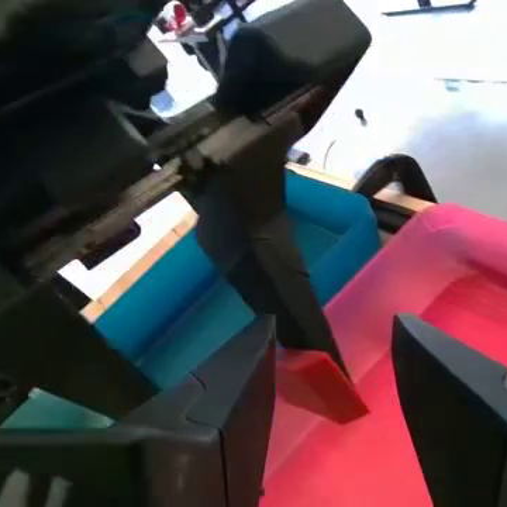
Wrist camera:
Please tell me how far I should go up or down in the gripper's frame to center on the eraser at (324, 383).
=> down 0.8 inches
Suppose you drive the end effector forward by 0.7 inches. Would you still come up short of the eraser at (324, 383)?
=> no
